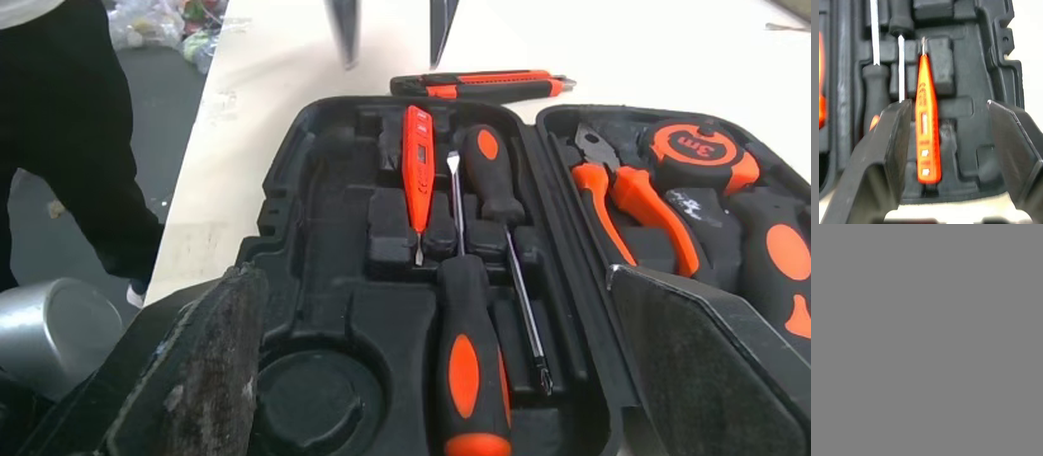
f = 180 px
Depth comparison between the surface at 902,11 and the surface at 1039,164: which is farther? the surface at 902,11
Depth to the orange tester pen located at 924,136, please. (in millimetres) 148 mm
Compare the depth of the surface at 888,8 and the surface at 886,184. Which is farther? the surface at 888,8
